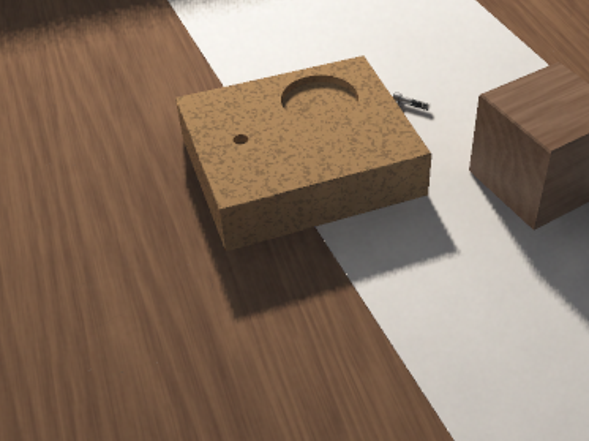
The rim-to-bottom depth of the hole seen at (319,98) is 0.6 centimeters.
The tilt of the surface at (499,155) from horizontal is 90°.
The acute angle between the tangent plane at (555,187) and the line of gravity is 0°.
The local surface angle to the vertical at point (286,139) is 90°.
